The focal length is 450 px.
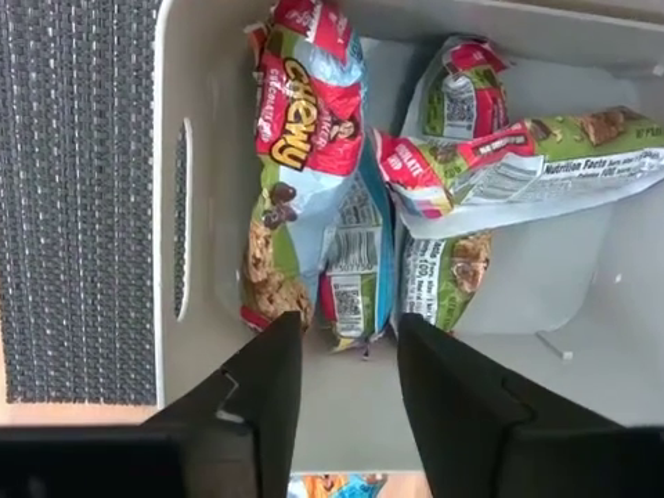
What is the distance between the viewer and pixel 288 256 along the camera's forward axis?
0.506ft

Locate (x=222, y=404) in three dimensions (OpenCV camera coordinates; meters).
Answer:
(-0.015, 0.022, 0.062)

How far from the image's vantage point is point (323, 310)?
0.603 feet

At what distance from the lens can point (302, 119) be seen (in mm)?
133

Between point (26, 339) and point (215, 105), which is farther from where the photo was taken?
point (26, 339)

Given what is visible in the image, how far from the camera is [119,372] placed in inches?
7.87

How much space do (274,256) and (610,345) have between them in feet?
0.502

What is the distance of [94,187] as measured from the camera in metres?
0.173

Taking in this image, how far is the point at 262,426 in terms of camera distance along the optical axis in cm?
6.0

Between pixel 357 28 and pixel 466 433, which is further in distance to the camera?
pixel 357 28

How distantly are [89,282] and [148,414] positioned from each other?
2.81 inches

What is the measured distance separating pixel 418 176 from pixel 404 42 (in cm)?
7.1

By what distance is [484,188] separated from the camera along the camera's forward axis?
0.141 meters

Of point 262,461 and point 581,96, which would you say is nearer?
point 262,461

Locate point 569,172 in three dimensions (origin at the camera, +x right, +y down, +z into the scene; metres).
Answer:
(0.079, -0.025, 0.152)

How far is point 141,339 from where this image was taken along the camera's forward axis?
0.197 meters

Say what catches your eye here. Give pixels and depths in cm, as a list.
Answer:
- white plastic bin (659,374): 17.7 cm

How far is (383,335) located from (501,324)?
0.206 ft
